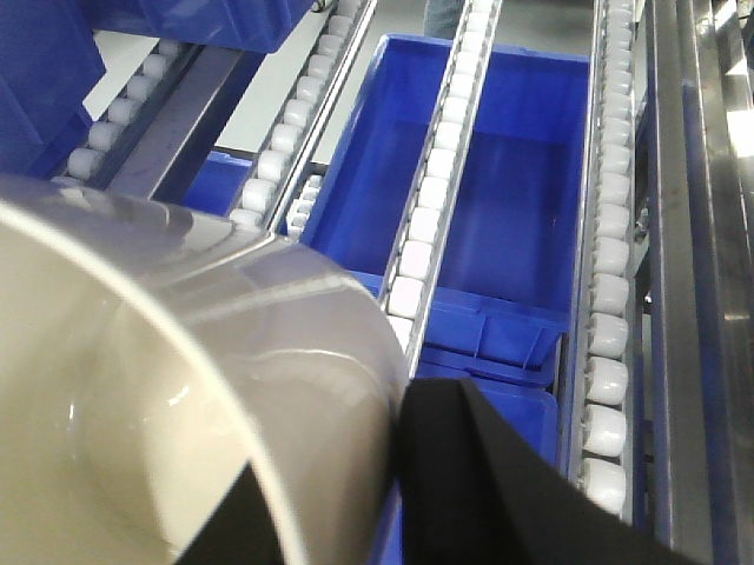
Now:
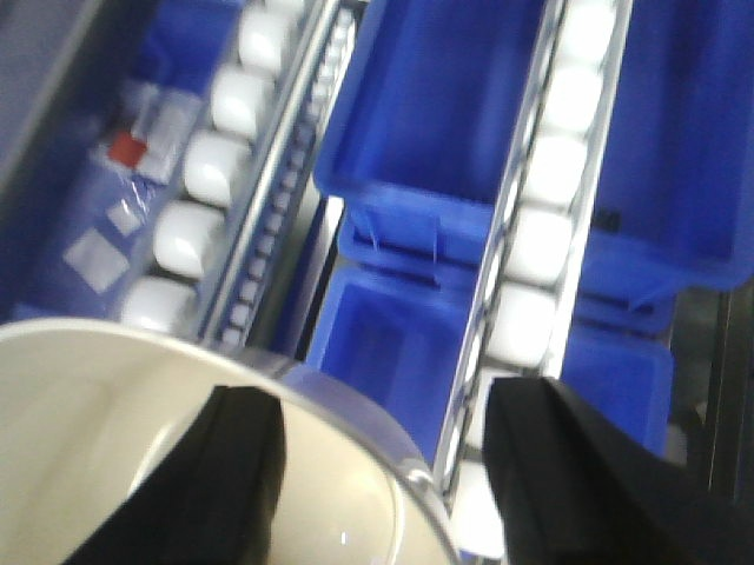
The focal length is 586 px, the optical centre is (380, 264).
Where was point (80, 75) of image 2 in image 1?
[174, 179]
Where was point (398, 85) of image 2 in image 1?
[353, 217]
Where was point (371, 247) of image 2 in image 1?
hidden
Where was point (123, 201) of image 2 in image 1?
hidden
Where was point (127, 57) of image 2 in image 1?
[194, 174]
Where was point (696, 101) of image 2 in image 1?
[562, 227]
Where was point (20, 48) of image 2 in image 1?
[142, 166]
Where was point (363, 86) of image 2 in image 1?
[326, 210]
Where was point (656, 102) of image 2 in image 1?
[536, 229]
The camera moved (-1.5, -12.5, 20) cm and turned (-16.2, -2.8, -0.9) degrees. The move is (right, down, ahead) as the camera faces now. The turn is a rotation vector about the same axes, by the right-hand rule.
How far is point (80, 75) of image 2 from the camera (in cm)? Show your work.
Same point in image 1: (174, 179)
Lens distortion: small
Without the rotation = (174, 179) rotated by (16.2, 2.8, 0.9) degrees = (192, -3)
Parallax in x = 192 - 80 = 112 px
Pixels from centre = 192 - 380 = -188 px
Depth = (focal length * move right - pixels from centre * move ahead) / parallax = (586 * (-1.5) - (-188) * 20) / 112 = (-879 - (-3760)) / 112 = 2881 / 112 = 25.7 cm
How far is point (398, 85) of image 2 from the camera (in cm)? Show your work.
Same point in image 1: (353, 217)
Lens distortion: small
Without the rotation = (353, 217) rotated by (16.2, 2.8, 0.9) degrees = (383, 41)
Parallax in y = 41 - 85 = -44 px
Pixels from centre = 41 - 264 = -223 px
Depth = (focal length * move down - pixels from centre * move ahead) / parallax = (586 * (-12.5) - (-223) * 20) / (-44) = (-7325 - (-4460)) / (-44) = -2865 / (-44) = 65.1 cm
